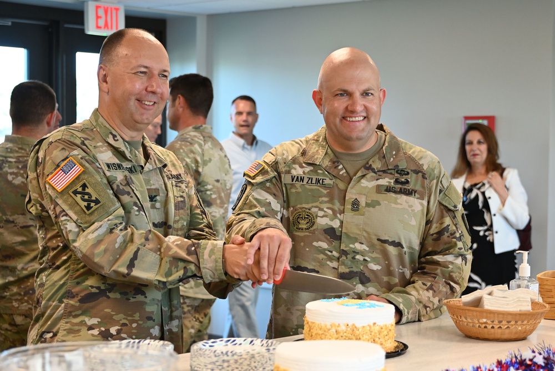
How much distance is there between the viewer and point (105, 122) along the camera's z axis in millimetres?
2332

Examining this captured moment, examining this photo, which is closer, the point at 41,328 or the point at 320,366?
the point at 320,366

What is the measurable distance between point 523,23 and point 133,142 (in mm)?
3850

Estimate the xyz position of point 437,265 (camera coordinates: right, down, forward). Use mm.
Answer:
(562, 281, 2396)

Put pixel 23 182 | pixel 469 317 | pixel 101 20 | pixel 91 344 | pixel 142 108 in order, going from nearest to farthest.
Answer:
pixel 91 344 < pixel 469 317 < pixel 142 108 < pixel 23 182 < pixel 101 20

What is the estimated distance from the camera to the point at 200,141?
4.20 m

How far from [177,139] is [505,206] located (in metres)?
2.37

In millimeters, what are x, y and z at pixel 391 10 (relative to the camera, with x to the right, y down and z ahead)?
(989, -1511, 5922)

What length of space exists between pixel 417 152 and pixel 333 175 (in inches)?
12.9

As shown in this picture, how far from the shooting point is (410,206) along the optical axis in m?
2.45

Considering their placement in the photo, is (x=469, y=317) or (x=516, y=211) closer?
(x=469, y=317)

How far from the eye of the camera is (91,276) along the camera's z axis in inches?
85.0

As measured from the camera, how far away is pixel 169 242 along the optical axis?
6.91 ft

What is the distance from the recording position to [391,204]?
246 cm

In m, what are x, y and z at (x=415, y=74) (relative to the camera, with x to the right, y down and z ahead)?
(1.18, -0.94, 5.80)

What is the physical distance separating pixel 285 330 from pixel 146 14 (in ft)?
16.5

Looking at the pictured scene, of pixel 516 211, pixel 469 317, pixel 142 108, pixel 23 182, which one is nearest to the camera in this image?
pixel 469 317

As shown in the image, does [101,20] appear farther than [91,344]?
Yes

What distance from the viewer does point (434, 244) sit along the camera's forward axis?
245 cm

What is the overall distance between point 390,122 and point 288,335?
3.77 metres

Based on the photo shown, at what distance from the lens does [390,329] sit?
170cm

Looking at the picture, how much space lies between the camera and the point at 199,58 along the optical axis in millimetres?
6938

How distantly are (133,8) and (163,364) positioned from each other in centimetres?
585
